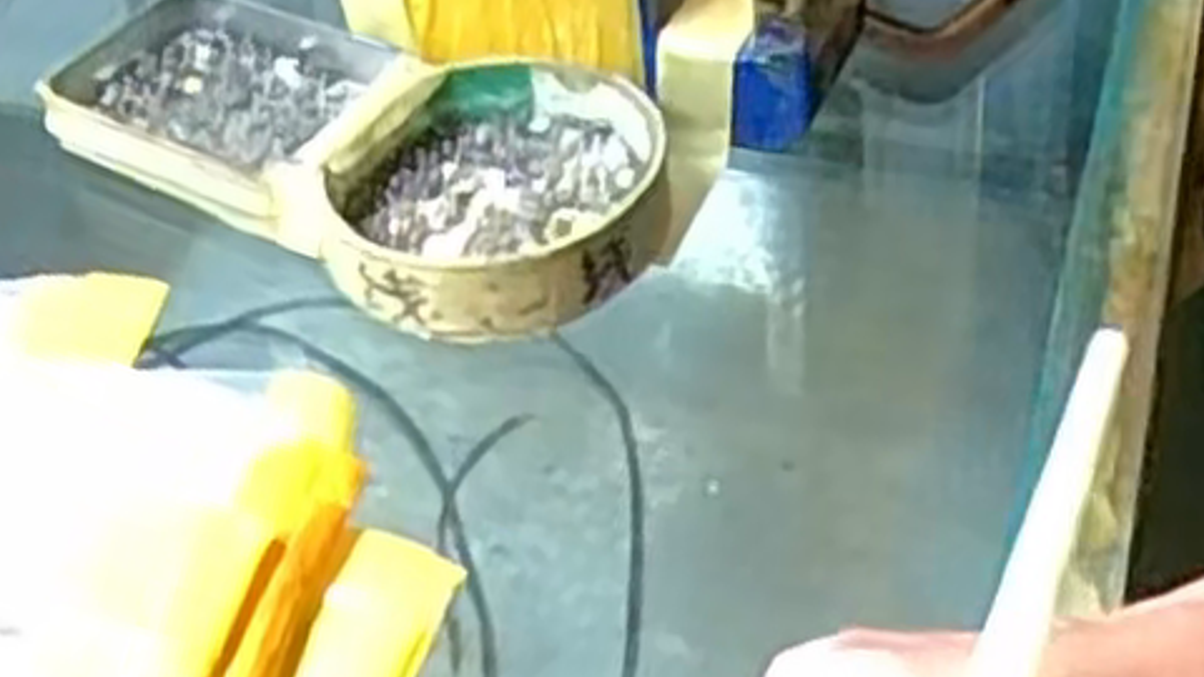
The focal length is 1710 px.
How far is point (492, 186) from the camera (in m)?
0.405
